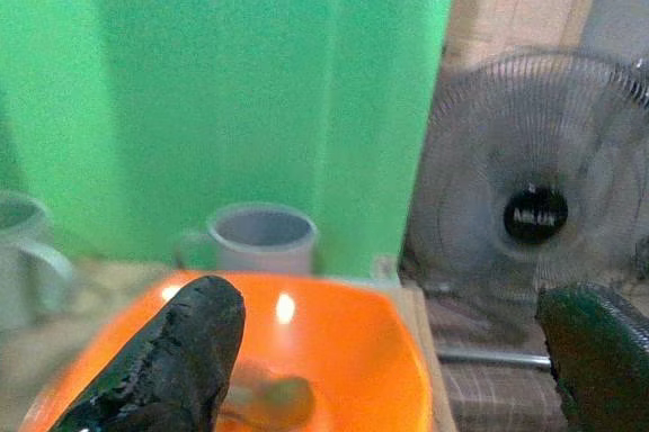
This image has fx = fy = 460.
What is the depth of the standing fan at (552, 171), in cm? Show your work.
Physical size ~ 39.6 cm
Edge pixels: (525, 303), (578, 51)
Size in pixels = sqrt((578 - 525)**2 + (303 - 51)**2) = 258 px
Depth = focal length * physical size / size in pixels = 460 * 39.6 / 258 = 70.6 cm
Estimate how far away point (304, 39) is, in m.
0.327
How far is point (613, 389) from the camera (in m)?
0.075
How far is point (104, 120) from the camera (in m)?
0.349
